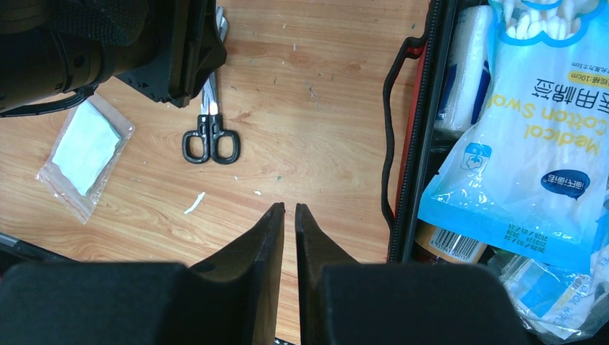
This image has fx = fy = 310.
The lateral shift required before the jaws line up with the scissors at pixel (210, 132) is 3 inches to the left.
The forward distance from the fingertips along the approach axis to the scissors at pixel (210, 132) is 5 inches.
